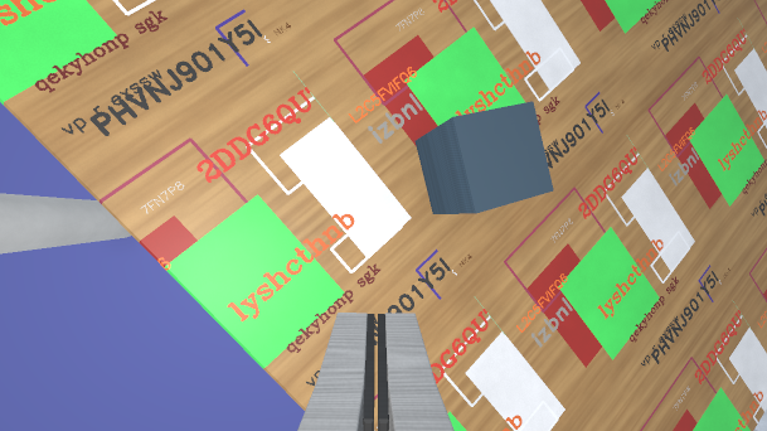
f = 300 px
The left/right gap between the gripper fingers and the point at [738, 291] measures 34.8 centimetres to the right.
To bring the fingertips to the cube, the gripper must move 5.8 centimetres to the right, 4.0 centimetres up and 8.3 centimetres forward.
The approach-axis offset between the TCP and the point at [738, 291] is 16.8 centimetres.
